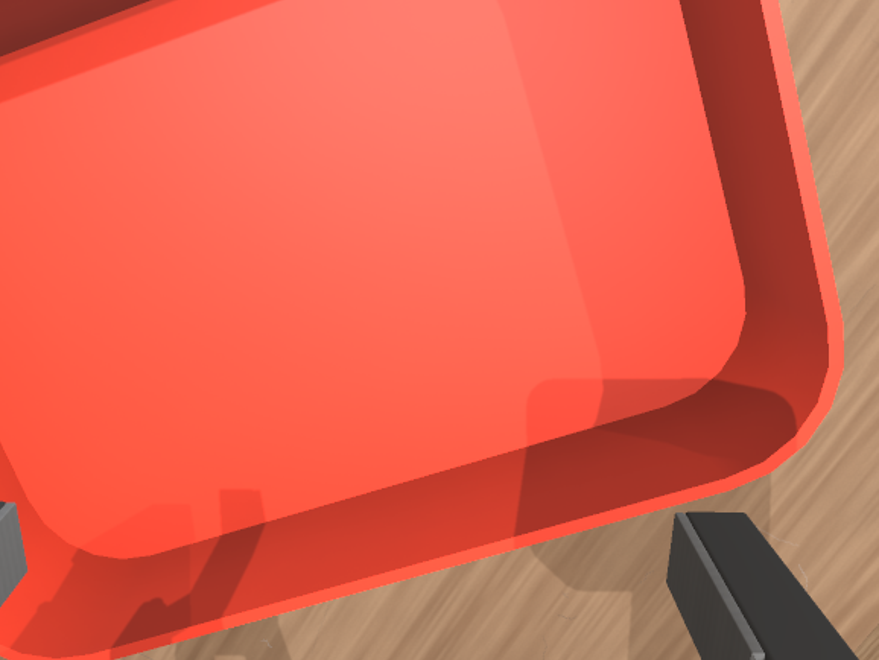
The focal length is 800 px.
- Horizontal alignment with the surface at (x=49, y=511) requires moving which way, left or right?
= left
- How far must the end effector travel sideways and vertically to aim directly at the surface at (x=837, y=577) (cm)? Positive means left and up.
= -16.2, -10.2
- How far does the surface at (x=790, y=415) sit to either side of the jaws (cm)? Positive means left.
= -11.3
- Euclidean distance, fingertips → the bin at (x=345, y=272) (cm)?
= 14.1
